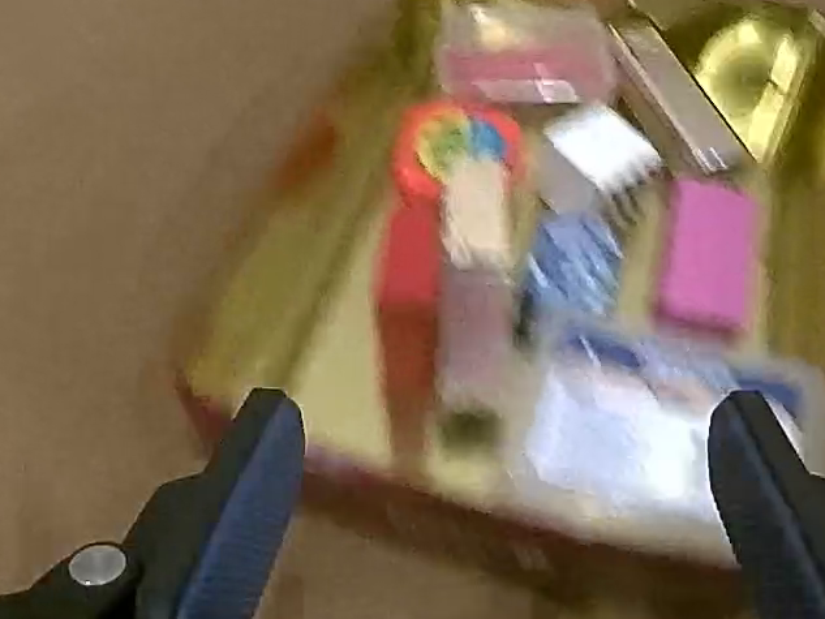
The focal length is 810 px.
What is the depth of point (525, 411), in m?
0.207
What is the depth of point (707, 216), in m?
0.282
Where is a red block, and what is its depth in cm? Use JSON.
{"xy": [412, 253], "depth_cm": 25.3}
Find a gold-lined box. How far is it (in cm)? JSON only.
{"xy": [787, 71], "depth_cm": 33.3}
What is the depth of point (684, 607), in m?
0.197
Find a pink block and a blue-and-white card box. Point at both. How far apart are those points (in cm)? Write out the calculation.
Pink block: at (709, 253), depth ≈ 27.2 cm
Blue-and-white card box: at (644, 422), depth ≈ 20.2 cm
Offset in the image plane ≈ 5.2 cm
Depth offset = 27.2 - 20.2 = 7.0 cm
Total distance = sqrt(offset in the image plane^2 + depth offset^2) = sqrt(5.2^2 + 7.0^2) = 8.7 cm
